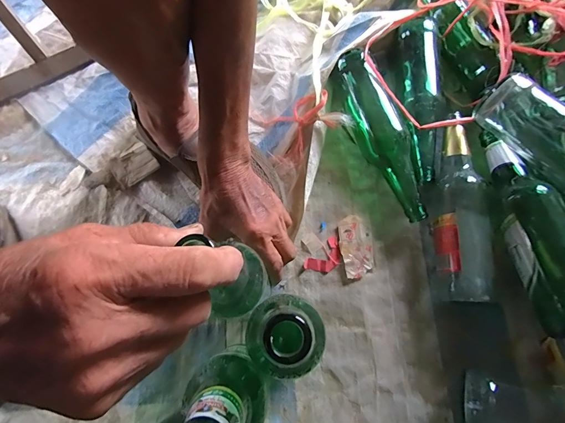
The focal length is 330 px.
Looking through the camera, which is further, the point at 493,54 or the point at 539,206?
the point at 493,54

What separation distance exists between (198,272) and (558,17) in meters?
0.573

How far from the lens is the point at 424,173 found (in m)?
0.458

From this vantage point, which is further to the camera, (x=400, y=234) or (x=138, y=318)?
(x=400, y=234)

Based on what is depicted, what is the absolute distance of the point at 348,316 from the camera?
1.395ft

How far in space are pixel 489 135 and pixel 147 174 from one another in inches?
19.18

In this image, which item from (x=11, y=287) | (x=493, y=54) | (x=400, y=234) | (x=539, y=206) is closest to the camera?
(x=11, y=287)

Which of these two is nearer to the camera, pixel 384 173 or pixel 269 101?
pixel 384 173

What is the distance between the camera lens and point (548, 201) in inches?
14.94

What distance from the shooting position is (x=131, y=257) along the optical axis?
0.473ft

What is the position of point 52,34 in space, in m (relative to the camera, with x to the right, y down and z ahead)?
(-0.404, -0.312, 0.581)

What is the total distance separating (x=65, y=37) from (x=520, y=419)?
2.914 feet

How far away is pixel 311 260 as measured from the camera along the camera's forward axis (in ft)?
1.466

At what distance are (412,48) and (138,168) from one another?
442mm

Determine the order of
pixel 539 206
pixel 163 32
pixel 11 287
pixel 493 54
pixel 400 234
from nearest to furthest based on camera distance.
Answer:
1. pixel 11 287
2. pixel 163 32
3. pixel 539 206
4. pixel 400 234
5. pixel 493 54

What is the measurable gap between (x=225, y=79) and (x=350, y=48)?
10.89 inches

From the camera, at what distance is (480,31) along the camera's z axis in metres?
0.505

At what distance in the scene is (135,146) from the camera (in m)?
0.506

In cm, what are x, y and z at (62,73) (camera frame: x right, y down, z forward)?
(-37.5, -23.5, 56.3)

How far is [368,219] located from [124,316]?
1.232ft

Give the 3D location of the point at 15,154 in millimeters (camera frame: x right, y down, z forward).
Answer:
(-422, -90, 522)

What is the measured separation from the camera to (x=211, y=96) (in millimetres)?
323

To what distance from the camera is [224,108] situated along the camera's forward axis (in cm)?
32.0
